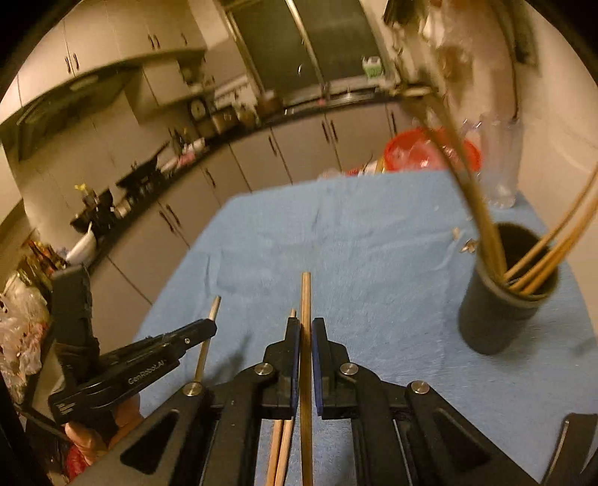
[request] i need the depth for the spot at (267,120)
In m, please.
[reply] 1.396 m
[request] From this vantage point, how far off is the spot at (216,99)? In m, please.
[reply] 1.605 m
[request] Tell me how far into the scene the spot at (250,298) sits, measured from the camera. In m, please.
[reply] 0.304 m
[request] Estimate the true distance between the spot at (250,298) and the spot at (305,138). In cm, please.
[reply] 129.0 cm
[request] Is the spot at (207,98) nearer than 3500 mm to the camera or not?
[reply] yes
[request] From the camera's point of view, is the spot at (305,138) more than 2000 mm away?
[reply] no
